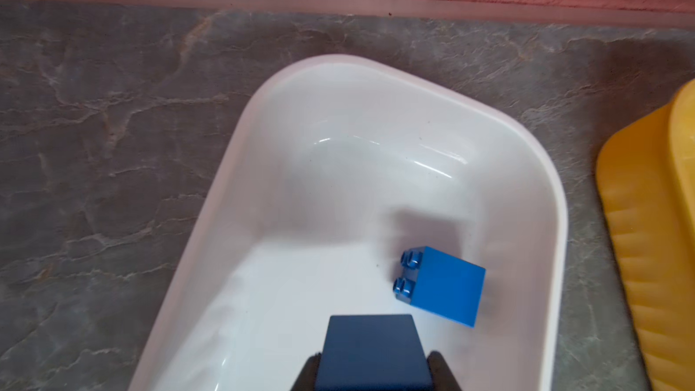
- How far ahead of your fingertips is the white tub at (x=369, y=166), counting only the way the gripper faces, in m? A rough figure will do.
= 0.13
